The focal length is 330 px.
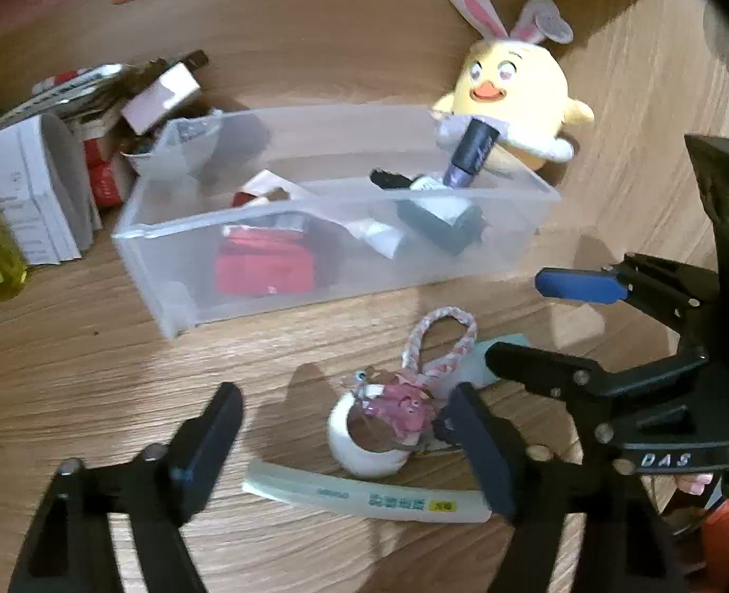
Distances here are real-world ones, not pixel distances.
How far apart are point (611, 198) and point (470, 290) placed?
0.903ft

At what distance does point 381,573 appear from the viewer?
100 mm

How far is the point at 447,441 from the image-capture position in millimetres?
134

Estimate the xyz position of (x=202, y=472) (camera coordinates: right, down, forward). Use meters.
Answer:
(-0.042, 0.046, 0.068)

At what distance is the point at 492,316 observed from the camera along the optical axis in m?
0.21

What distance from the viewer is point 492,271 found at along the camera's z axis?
234mm

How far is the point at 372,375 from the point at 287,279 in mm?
68

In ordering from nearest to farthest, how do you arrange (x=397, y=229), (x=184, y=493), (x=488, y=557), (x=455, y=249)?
(x=184, y=493) < (x=488, y=557) < (x=397, y=229) < (x=455, y=249)

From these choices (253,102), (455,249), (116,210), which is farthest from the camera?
(253,102)

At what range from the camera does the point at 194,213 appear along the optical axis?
0.23 metres

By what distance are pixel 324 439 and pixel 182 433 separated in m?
0.08

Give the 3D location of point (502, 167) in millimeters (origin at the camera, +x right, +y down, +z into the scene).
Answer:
(112, -104, 231)

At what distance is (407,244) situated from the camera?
0.18 meters

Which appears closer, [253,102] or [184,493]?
[184,493]

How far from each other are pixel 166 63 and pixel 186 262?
0.791ft

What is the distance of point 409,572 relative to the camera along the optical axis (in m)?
0.10

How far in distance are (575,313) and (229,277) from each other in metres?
0.25

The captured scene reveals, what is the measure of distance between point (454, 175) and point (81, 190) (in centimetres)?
31.6

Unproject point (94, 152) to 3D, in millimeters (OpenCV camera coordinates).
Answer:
(-229, -126, 184)

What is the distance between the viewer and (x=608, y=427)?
0.08m

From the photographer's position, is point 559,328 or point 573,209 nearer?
point 559,328

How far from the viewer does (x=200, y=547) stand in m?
0.10

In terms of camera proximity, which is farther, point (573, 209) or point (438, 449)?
point (573, 209)
